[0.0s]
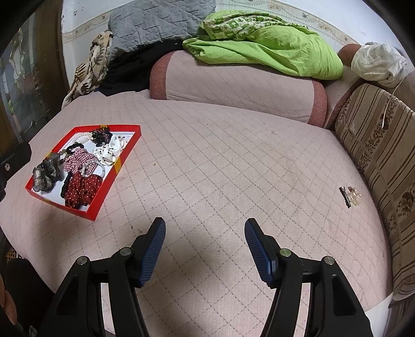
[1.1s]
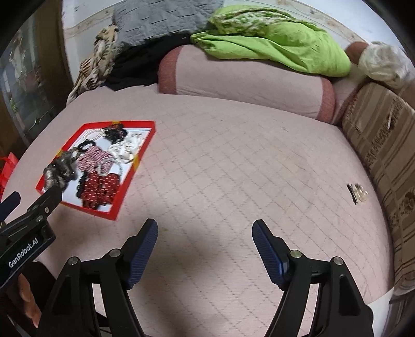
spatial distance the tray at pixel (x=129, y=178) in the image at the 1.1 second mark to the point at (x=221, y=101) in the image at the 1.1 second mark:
17.4 inches
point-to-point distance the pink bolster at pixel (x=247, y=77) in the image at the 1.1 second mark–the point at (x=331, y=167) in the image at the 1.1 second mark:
17.5 inches
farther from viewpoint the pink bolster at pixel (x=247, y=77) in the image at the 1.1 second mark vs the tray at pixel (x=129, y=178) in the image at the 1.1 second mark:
the pink bolster
